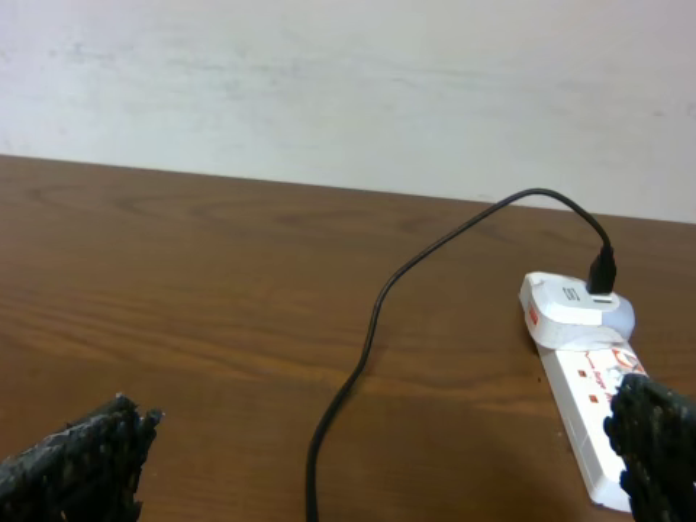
Depth to point column 647, row 23, please. Round it.

~49 centimetres

If I'm looking through this camera, how far away is point column 676, row 39? Round it.

~49 centimetres

what depth is point column 147, row 248 at
Round it.

~47 centimetres

Distance of point column 444, row 144 from the lens? Round it.

~58 centimetres

Could you estimate how far point column 489, row 490 is from the camera? Round it.

~26 centimetres

